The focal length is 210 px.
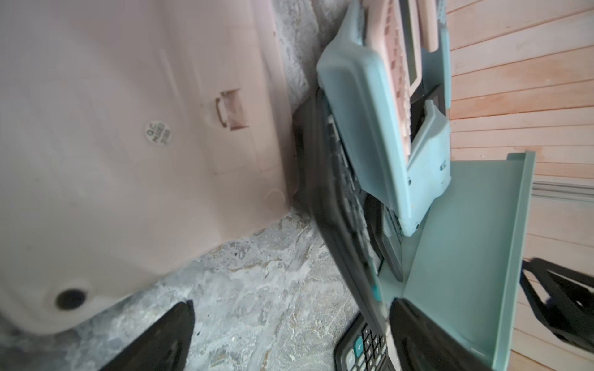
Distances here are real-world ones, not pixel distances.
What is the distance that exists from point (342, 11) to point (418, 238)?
11.33 inches

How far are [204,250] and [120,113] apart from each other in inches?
2.37

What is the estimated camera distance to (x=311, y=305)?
20.5cm

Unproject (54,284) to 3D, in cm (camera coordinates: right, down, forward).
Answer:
(-8.0, 3.0, 7.0)

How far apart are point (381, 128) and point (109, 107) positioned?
115 mm

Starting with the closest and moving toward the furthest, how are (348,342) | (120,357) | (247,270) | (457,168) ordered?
(120,357), (247,270), (348,342), (457,168)

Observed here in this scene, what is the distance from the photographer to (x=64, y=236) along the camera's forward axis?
7.1 cm

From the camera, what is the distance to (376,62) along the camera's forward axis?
92 millimetres

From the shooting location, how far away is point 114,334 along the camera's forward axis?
0.311 feet

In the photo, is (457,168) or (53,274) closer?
(53,274)

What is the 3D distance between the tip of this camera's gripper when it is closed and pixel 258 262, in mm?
59

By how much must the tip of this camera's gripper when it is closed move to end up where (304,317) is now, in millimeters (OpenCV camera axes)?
(13, 65, 105)

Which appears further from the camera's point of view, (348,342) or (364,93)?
(348,342)

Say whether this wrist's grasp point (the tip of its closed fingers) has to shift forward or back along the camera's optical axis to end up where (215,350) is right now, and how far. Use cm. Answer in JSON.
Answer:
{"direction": "forward", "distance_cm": 3.9}

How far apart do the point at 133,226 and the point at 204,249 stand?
0.03 meters

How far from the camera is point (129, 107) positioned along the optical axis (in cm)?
7.3

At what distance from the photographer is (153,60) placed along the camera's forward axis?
7.3 cm

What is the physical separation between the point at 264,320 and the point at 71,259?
0.419 feet

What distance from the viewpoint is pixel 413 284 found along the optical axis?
0.28m

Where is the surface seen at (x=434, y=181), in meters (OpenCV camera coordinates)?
(0.190, -0.010, 0.276)

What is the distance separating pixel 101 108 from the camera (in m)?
0.07

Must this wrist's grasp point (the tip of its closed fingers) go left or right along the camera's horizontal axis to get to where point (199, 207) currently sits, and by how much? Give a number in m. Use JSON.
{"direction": "left", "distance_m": 0.041}

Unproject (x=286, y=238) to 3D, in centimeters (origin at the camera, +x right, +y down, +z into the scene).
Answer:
(-0.4, 3.6, 16.6)

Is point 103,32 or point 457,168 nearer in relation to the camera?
point 103,32

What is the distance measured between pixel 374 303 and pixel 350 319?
0.677 feet

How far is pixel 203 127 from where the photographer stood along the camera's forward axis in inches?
3.33

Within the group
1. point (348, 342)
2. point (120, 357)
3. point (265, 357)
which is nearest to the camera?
point (120, 357)
